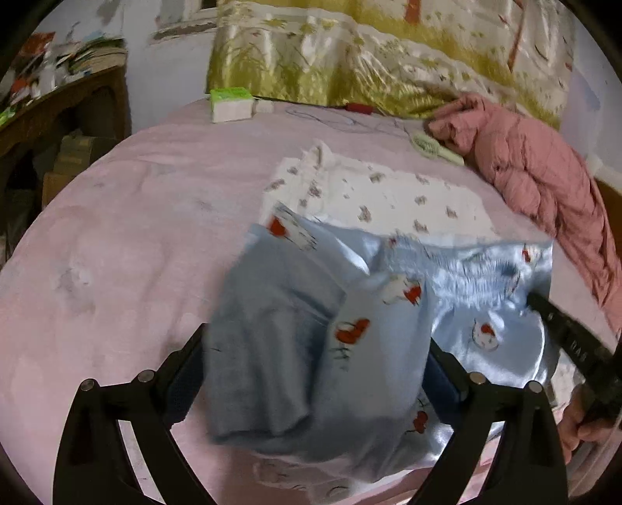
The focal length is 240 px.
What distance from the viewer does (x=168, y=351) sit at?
0.481 feet

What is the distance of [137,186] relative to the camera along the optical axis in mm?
269

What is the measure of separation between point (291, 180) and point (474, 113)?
64.2 cm

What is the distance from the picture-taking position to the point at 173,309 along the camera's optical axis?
0.556ft

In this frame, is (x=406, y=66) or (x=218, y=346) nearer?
(x=218, y=346)

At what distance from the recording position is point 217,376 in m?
0.076

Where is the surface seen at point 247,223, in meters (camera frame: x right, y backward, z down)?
(-0.067, -0.249, -0.038)

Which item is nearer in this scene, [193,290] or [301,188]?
[193,290]

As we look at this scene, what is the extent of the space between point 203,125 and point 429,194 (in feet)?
1.593

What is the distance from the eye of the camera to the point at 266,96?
0.577m

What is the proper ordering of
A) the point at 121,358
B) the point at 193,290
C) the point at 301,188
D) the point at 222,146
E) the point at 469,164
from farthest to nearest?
the point at 469,164 → the point at 222,146 → the point at 301,188 → the point at 193,290 → the point at 121,358

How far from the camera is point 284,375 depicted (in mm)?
71

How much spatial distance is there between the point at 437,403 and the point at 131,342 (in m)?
0.203

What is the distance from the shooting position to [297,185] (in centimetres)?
25.9

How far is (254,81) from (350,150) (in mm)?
392

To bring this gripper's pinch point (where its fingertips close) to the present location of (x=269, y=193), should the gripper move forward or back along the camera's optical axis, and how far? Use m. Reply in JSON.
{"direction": "forward", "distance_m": 0.130}

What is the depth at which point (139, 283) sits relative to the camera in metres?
0.177

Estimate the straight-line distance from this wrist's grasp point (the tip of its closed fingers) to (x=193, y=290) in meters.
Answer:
0.113

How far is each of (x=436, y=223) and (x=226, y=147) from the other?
0.357 meters

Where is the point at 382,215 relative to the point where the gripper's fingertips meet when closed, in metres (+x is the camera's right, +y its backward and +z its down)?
(0.083, -0.128, -0.085)

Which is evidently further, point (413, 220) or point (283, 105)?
point (283, 105)

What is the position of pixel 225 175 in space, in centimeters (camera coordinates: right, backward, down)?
(-11.9, -30.8, -11.9)

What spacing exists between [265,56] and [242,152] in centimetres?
41.1

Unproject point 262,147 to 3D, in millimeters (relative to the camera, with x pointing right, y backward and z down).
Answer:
(-83, -387, -200)

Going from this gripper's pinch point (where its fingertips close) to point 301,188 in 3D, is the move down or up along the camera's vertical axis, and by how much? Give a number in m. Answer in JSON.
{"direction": "up", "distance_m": 0.113}

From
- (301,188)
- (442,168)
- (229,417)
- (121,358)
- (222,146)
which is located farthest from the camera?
(442,168)

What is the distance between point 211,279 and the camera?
0.195 meters
